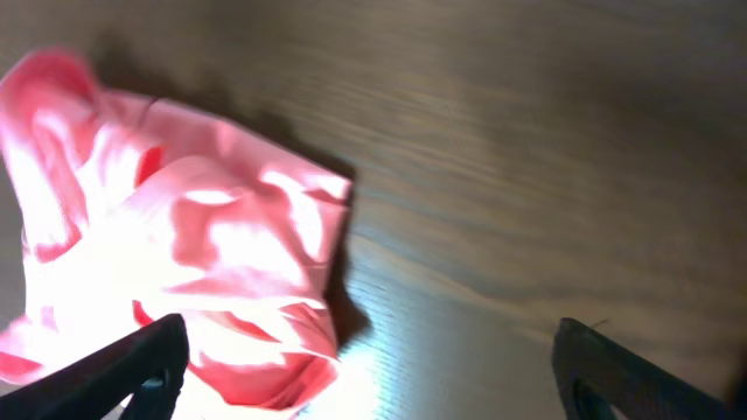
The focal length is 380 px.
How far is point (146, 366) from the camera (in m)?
0.079
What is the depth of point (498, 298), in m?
0.230
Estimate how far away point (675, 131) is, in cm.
20.6
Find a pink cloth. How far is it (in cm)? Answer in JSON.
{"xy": [182, 217], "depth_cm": 21.6}
